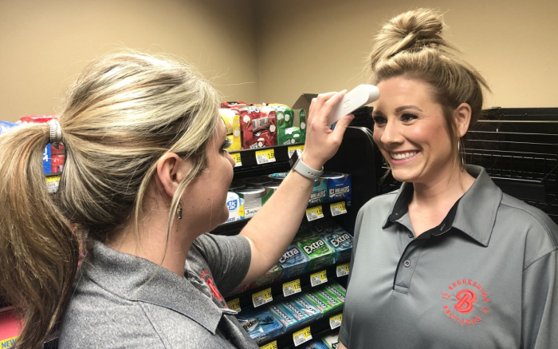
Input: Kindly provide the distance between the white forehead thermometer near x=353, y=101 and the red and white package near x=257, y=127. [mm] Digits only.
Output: 354
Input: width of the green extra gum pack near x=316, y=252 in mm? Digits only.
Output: 80
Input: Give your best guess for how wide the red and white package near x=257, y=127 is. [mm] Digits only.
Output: 89
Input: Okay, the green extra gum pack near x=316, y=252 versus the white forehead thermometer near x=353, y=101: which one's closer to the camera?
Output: white forehead thermometer
